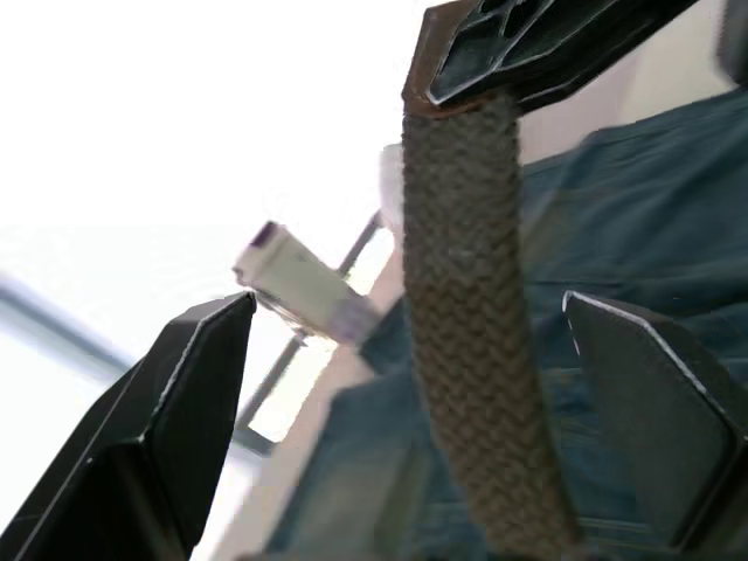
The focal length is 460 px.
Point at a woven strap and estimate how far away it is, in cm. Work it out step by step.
Position in the image: (476, 374)
Endpoints: (412, 343), (529, 325)
Apparent size = sqrt((529 - 412)^2 + (343 - 325)^2) = 118 px
Actual size ≈ 2.8 cm
Depth = focal length * actual size / apparent size = 460 * 2.8 / 118 = 10.9 cm
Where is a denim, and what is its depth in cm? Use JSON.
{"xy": [635, 215], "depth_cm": 30.9}
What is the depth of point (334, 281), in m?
0.54
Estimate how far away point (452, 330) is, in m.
0.11
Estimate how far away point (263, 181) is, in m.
0.84
